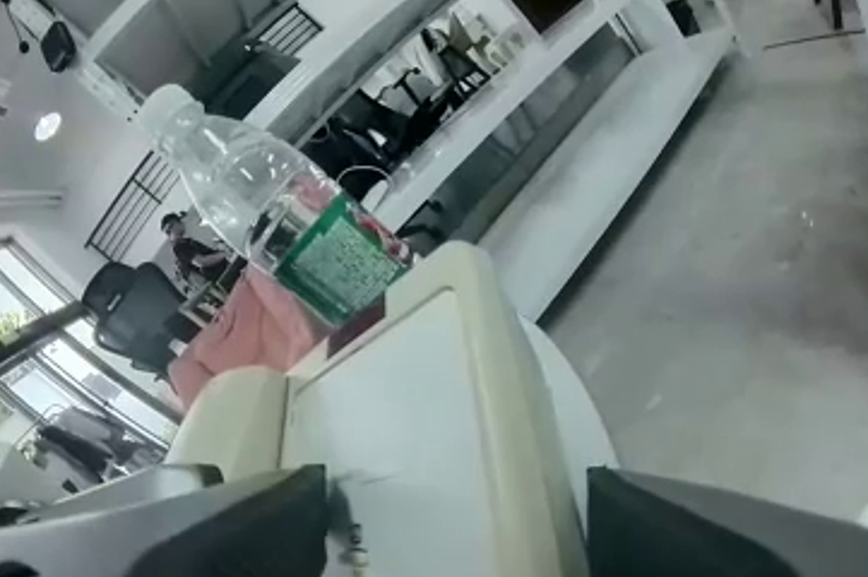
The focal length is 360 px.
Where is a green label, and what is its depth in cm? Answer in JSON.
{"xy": [335, 268], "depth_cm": 17.3}
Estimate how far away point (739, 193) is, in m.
0.914
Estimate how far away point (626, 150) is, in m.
1.167
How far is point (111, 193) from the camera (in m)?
5.052
